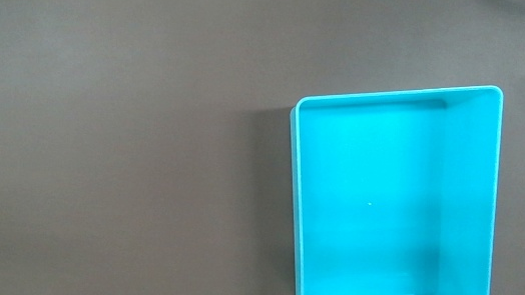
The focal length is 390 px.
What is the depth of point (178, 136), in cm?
55.4
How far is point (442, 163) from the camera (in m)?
0.562
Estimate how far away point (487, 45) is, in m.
0.532
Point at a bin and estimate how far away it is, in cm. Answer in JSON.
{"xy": [394, 214], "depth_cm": 57.5}
